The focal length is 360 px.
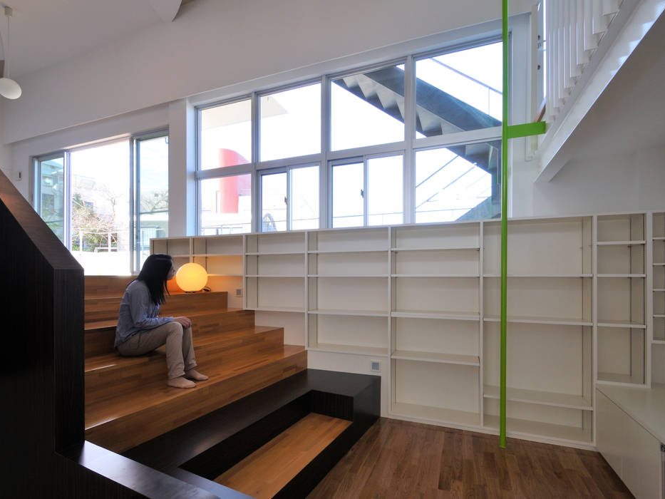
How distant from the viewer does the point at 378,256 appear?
385 cm

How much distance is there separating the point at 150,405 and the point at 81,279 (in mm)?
1460

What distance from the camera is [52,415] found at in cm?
87

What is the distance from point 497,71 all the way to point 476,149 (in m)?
0.81

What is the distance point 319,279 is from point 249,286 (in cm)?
90

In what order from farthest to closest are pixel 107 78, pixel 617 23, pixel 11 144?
pixel 11 144, pixel 107 78, pixel 617 23

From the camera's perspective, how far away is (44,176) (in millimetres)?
6685

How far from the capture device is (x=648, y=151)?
299 centimetres

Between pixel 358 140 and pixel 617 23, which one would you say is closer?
pixel 617 23

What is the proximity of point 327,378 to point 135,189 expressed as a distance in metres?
4.47

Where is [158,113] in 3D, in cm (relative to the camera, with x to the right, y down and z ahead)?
(-265, -206, 540)

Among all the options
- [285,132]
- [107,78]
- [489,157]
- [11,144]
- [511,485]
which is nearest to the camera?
[511,485]

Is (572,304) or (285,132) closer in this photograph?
(572,304)

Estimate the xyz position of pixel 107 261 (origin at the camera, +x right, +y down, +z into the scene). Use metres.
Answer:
(-3.79, 0.20, 5.96)

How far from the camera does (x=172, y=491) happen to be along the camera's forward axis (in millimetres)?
720

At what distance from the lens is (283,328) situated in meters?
4.13

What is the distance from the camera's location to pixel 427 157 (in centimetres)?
399

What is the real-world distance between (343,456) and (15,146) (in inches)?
326

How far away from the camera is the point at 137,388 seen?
2.40 meters

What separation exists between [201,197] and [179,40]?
85.6 inches

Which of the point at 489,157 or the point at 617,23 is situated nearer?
the point at 617,23

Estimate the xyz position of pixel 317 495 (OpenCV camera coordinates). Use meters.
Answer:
(-0.09, 1.52, 2.20)

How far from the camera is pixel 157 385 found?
8.17ft
